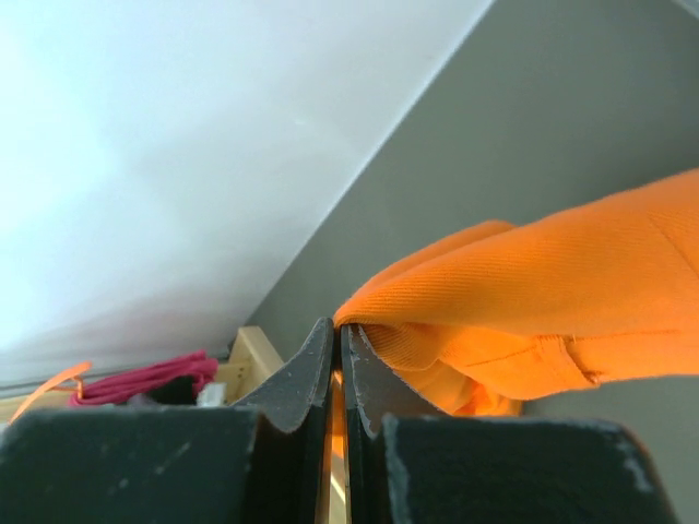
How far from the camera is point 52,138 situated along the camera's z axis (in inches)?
20.25

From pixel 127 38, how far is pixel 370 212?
440 millimetres

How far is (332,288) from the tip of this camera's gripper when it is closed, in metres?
0.691

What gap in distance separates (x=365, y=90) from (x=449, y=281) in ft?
1.847

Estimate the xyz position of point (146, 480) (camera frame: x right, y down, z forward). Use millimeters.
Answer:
(-14, 15, 30)

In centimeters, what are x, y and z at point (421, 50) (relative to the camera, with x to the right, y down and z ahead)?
(10.4, -31.4, 62.0)

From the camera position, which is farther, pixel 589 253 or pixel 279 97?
pixel 279 97

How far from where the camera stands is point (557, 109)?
1.706 ft

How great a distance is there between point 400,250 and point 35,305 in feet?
2.110

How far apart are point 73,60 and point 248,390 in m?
0.829

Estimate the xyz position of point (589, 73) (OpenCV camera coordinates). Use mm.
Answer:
(280, -224, 494)

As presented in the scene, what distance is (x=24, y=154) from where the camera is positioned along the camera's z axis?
1.694ft

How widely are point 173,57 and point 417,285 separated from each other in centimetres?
48.6

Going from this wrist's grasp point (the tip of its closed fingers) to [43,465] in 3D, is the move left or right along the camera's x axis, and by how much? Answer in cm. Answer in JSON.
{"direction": "left", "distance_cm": 1.9}

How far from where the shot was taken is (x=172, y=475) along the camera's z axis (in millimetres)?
30

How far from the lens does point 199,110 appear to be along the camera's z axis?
22.17 inches

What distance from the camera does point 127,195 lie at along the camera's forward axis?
0.630m

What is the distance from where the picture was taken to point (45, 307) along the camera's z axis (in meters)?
0.759

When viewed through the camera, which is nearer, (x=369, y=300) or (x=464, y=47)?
(x=369, y=300)

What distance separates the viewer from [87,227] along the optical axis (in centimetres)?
64.9

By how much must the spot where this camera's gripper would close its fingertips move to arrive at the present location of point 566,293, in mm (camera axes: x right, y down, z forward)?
(81, -10, 3)

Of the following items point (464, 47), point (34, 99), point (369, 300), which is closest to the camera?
point (369, 300)

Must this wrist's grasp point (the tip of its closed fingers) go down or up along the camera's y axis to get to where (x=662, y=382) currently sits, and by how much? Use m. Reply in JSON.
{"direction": "down", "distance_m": 0.100}

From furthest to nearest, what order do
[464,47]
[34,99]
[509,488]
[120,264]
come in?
1. [120,264]
2. [464,47]
3. [34,99]
4. [509,488]

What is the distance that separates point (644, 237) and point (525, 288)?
4.7 centimetres

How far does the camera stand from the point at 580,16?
1.652 ft

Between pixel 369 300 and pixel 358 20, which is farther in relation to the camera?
pixel 358 20
